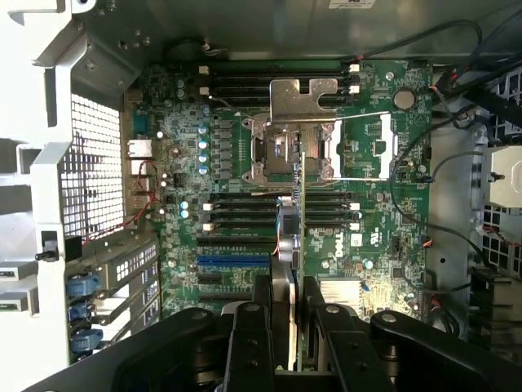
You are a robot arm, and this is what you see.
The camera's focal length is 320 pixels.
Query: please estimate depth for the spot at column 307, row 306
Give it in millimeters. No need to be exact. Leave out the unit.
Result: 123
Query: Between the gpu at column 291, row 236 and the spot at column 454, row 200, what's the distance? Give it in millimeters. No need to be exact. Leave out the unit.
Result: 270
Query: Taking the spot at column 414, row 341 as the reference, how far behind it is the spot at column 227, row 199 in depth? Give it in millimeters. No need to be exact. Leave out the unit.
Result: 244
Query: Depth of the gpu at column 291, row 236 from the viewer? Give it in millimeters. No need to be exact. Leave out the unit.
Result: 151
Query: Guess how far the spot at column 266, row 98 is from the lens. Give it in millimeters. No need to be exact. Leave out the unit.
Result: 326
